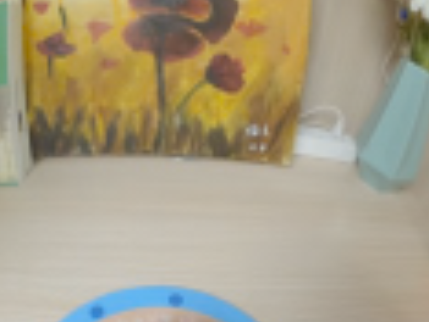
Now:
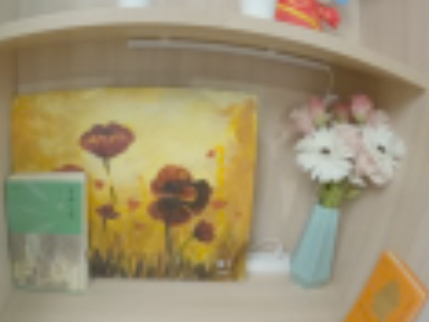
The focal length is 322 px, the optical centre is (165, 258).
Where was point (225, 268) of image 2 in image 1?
[261, 140]
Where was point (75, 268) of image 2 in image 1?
[0, 144]
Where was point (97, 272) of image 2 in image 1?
[41, 149]
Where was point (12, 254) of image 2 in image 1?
out of view
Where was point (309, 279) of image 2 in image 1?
[391, 176]
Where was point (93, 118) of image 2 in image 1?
out of view
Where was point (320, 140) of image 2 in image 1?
out of view
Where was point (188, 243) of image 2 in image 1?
[197, 91]
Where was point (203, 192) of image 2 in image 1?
[223, 7]
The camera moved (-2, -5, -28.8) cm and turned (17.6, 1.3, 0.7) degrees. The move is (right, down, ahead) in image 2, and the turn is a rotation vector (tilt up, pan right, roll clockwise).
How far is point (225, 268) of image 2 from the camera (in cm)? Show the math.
In image 1: (261, 140)
Lens distortion: too large to triangulate
Depth by eye ~ 68.5 cm
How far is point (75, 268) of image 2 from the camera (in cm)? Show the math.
In image 1: (0, 144)
Lens distortion: too large to triangulate
Depth by eye ~ 63.9 cm
